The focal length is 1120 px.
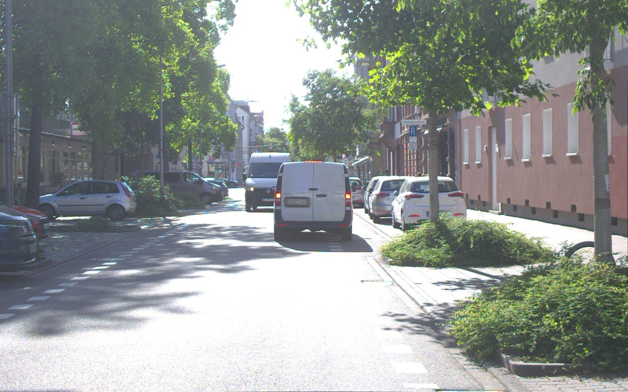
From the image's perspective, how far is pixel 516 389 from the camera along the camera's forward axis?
832cm

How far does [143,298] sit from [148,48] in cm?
2636

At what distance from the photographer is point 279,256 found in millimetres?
22102

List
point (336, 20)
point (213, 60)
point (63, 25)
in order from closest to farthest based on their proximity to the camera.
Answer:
point (336, 20)
point (63, 25)
point (213, 60)

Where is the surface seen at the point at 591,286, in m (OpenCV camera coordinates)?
(2.33, 0.78, 9.34)

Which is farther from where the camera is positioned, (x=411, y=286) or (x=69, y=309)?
(x=411, y=286)

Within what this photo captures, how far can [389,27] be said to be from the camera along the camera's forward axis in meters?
17.9

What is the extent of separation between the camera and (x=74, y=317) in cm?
1284

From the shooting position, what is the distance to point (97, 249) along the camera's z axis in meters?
25.0

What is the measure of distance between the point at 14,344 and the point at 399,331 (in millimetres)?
3842

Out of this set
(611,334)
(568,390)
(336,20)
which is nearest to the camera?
(568,390)

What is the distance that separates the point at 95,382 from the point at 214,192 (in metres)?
57.0

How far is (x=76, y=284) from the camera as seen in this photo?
17.2m

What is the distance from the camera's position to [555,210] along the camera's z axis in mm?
32645

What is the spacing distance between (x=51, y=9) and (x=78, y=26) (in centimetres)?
91

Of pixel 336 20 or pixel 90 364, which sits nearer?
pixel 90 364

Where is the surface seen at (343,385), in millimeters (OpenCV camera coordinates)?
(239, 1443, 8383)

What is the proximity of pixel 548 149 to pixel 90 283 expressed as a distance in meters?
19.0

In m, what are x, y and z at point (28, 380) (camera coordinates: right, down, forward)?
(-2.18, 1.45, 8.63)

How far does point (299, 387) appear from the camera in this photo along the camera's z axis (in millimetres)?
8274

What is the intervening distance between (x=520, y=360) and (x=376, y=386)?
1.34m

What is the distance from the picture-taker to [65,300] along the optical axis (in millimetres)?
14747

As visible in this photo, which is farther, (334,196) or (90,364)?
(334,196)
